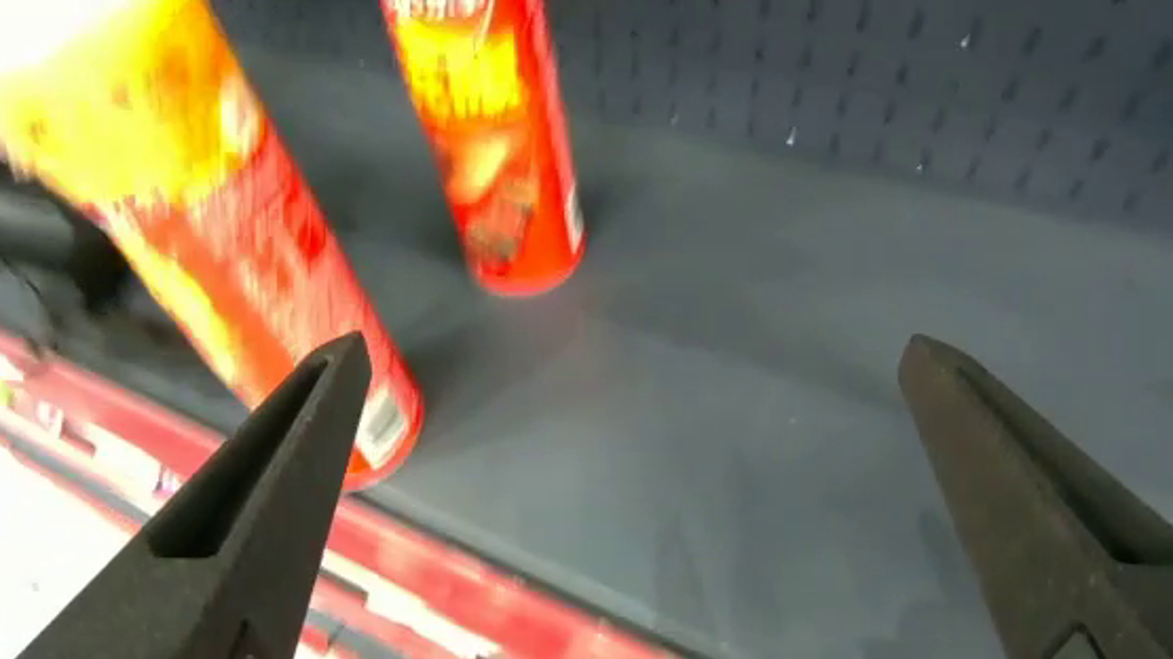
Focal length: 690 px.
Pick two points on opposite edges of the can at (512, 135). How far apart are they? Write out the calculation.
Real size ≈ 6.0 cm
Edges: (435, 152), (565, 125)
Size in pixels = √((565 - 435)² + (152 - 125)²) = 133 px
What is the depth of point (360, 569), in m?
0.302
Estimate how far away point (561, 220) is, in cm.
34.7
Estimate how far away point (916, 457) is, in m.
0.301
